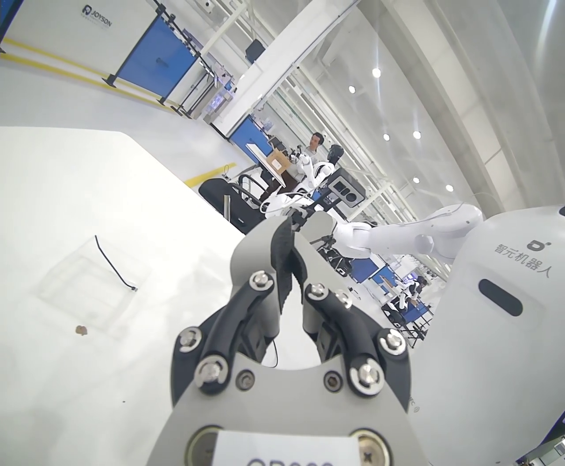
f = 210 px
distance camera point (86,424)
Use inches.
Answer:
7.0
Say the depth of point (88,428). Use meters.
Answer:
0.177
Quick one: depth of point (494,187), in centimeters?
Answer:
366.3
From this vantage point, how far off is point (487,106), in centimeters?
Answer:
293.6
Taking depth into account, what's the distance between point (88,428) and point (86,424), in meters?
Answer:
0.004
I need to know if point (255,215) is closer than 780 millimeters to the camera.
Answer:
No.
